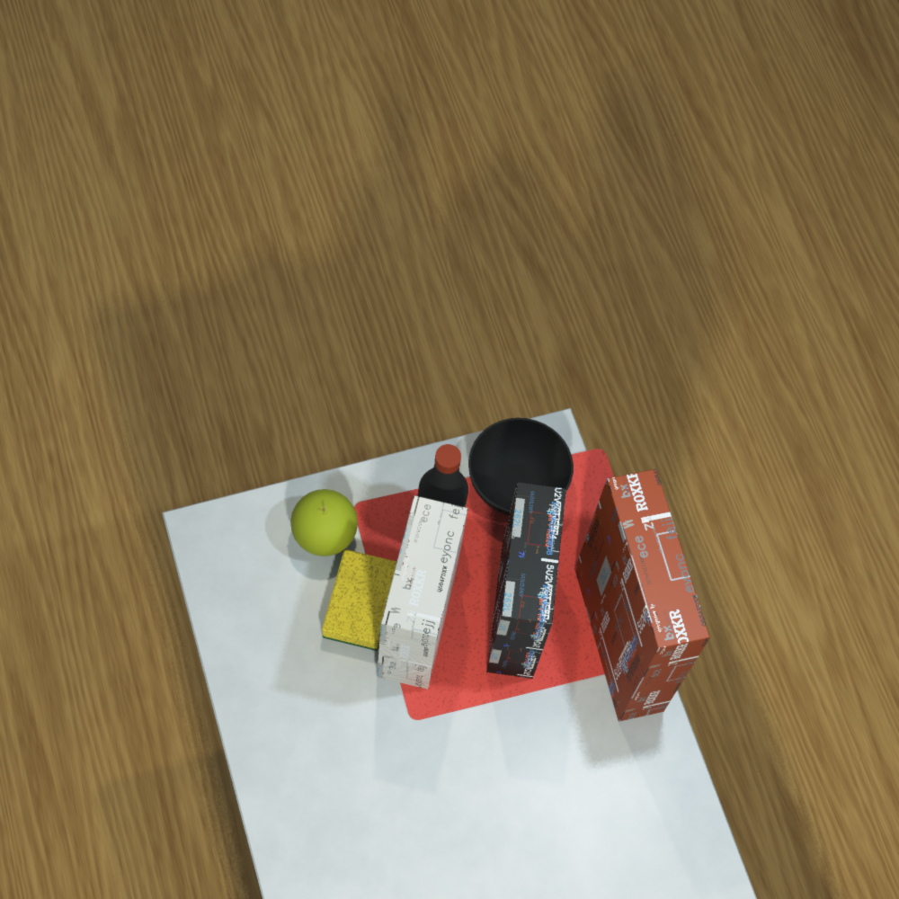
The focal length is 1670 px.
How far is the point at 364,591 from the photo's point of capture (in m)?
2.051

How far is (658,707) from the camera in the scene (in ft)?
6.599

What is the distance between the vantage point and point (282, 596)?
2075 mm

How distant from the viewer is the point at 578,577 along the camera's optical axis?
209.9cm

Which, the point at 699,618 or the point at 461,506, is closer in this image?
the point at 699,618

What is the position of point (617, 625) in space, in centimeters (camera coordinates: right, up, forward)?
(19.5, -20.5, 194.4)

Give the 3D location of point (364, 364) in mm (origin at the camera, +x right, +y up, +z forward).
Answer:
(-148, 148, 2900)

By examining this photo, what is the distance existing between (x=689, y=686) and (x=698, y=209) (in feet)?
3.007

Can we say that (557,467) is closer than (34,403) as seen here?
Yes

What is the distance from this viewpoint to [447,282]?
2981 mm

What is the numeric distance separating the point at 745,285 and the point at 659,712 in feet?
3.912

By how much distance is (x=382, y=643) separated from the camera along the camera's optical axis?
75.50 inches

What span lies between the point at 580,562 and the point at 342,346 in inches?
37.95

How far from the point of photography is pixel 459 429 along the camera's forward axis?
9.377 feet

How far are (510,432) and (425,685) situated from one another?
35.1 cm

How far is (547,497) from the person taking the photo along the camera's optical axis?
1.929 m

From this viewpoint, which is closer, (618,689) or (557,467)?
(618,689)

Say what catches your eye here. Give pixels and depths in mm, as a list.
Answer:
- box (421, 591): 1877 mm
- bowl (517, 460): 2168 mm
